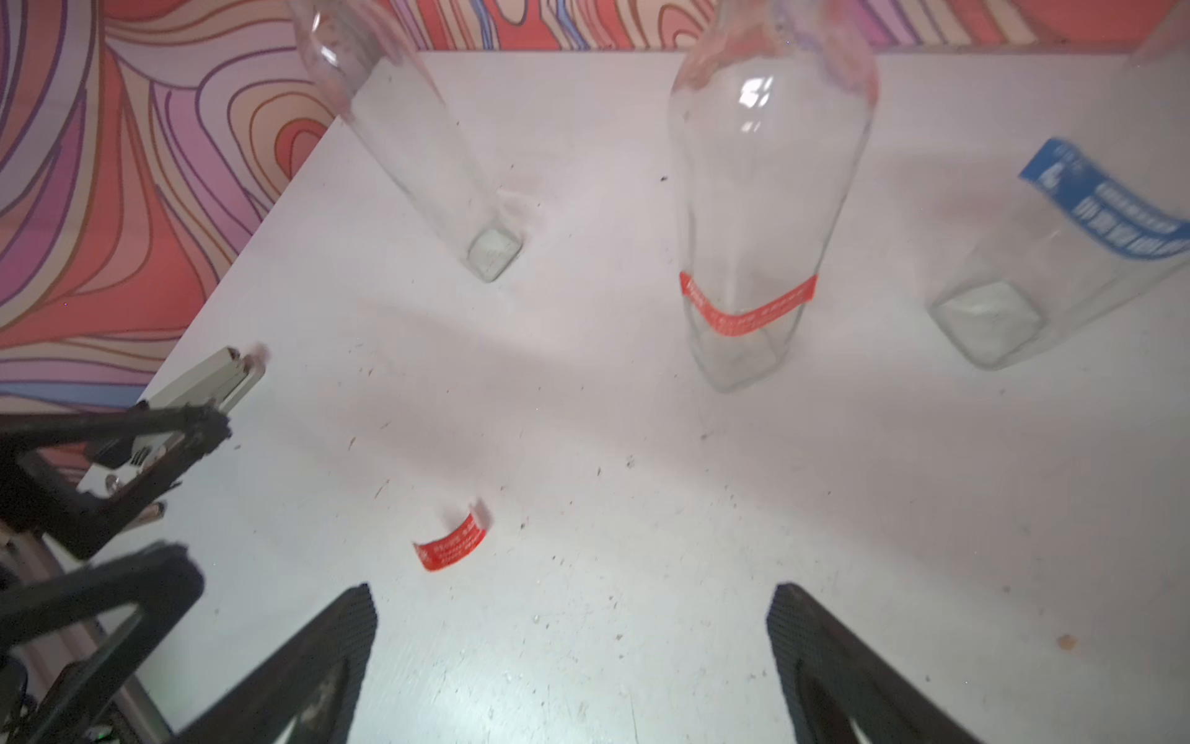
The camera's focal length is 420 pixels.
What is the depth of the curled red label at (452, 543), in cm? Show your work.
Actual span ≈ 5.0 cm
Edges: (421, 560), (481, 528)
Span in the image = sqrt((481 - 421)^2 + (560 - 528)^2) = 68 px
Depth = focal length * actual span / span in the image = 420 * 5.0 / 68 = 30.9 cm
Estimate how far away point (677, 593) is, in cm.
25.8
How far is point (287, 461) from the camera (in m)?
0.388
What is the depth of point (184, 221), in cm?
52.0
